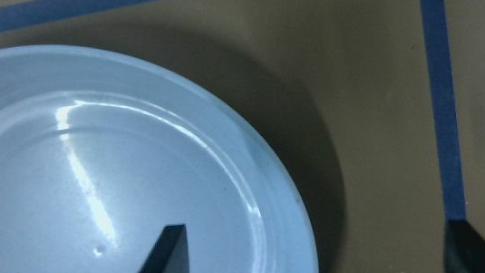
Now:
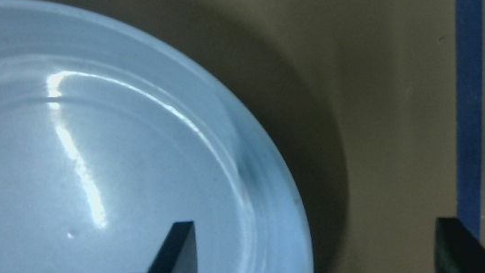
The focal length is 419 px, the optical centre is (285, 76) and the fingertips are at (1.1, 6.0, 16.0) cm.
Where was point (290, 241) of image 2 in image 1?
[295, 239]
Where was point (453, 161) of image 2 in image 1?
[435, 155]
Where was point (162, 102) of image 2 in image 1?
[173, 123]
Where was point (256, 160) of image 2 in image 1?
[259, 169]
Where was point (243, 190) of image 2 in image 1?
[250, 196]
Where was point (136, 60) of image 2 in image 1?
[148, 89]
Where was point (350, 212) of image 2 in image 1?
[347, 208]
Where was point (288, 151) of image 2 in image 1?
[288, 157]
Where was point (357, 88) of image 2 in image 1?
[344, 96]
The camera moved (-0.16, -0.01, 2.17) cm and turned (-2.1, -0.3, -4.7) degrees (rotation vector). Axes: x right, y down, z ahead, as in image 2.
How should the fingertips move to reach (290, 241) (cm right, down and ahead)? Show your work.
Same point in image 1: (295, 239)
Lens distortion: small
With the camera's turn undone = (295, 239) rotated by (2.1, 0.3, 4.7) degrees = (284, 222)
Parallax in y = 222 - 241 = -19 px
Pixels from centre = 222 - 76 = 146 px
Depth = (focal length * move down - pixels from centre * move ahead) / parallax = (419 * (-0.01) - 146 * 2.17) / (-19) = (-4.19 - 316.82) / (-19) = -321.01 / (-19) = 16.9 cm
Right of the camera = (x - centre x) * depth / focal length = (290 - 285) * 16.9 / 419 = 0.2 cm
Down from the camera = (y - centre y) * depth / focal length = (241 - 76) * 16.9 / 419 = 6.7 cm
Offset = (right, down, depth) - fingertips = (0.2, 6.7, 16.9) - (1.1, 6.0, 16.0) = (-0.9, 0.7, 0.9) cm
Between the fingers? maybe
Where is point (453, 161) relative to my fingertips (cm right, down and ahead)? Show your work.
Same point in image 1: (435, 155)
Lens distortion: small
With the camera's turn undone = (435, 155) rotated by (2.1, 0.3, 4.7) degrees = (430, 151)
Parallax in x = 430 - 453 = -23 px
Pixels from centre = 430 - 285 = 145 px
Depth = (focal length * move right - pixels from centre * move ahead) / parallax = (419 * (-0.16) - 145 * 2.17) / (-23) = (-67.04 - 314.65) / (-23) = -381.69 / (-23) = 16.6 cm
Right of the camera = (x - centre x) * depth / focal length = (453 - 285) * 16.6 / 419 = 6.7 cm
Down from the camera = (y - centre y) * depth / focal length = (161 - 76) * 16.6 / 419 = 3.4 cm
Offset = (right, down, depth) - fingertips = (6.7, 3.4, 16.6) - (1.1, 6.0, 16.0) = (5.6, -2.6, 0.6) cm
Between the fingers? no
